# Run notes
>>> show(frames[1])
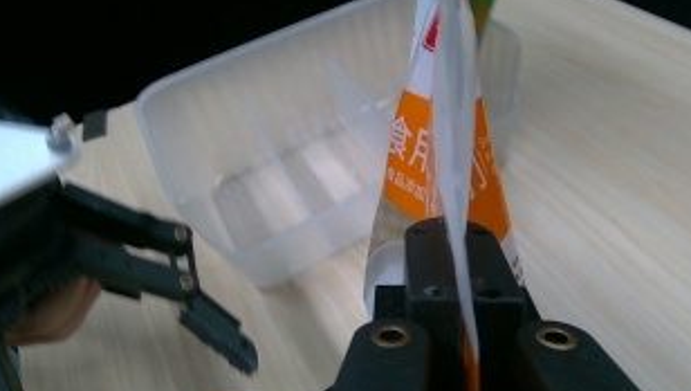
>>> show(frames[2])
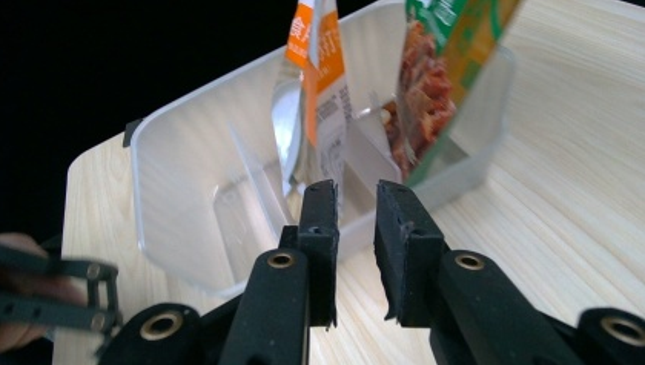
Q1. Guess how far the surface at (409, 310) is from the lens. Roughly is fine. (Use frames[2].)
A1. I'd estimate 8cm.

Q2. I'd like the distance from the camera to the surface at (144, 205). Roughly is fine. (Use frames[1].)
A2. Looks like 41cm.

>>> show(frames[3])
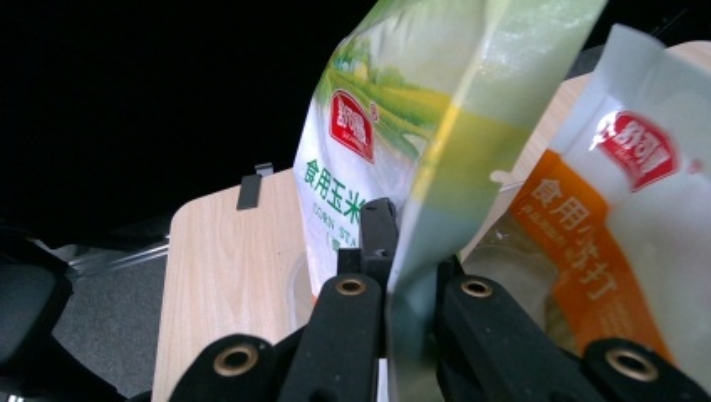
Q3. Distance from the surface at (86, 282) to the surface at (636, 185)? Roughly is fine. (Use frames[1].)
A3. The distance is about 34cm.

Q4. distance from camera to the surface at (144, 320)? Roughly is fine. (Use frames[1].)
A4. Roughly 33cm.

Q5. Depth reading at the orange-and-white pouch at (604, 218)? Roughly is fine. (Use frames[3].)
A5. About 15cm from the camera.

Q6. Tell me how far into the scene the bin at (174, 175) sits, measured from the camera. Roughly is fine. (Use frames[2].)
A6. That's 26cm.

